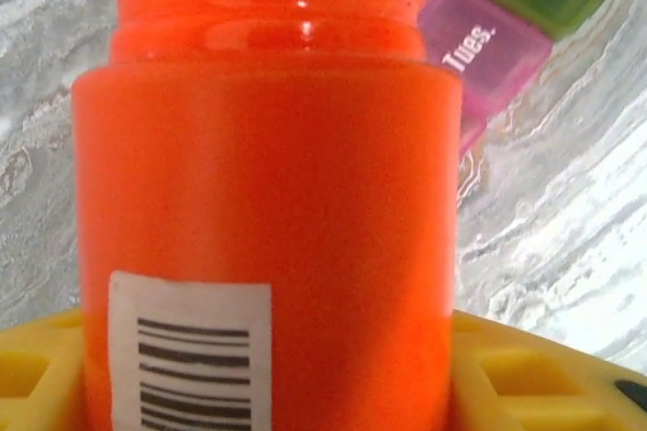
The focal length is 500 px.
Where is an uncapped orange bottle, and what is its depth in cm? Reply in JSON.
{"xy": [264, 154], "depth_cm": 5.3}
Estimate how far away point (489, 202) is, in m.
0.165
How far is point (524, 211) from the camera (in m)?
0.161
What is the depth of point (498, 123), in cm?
16.7
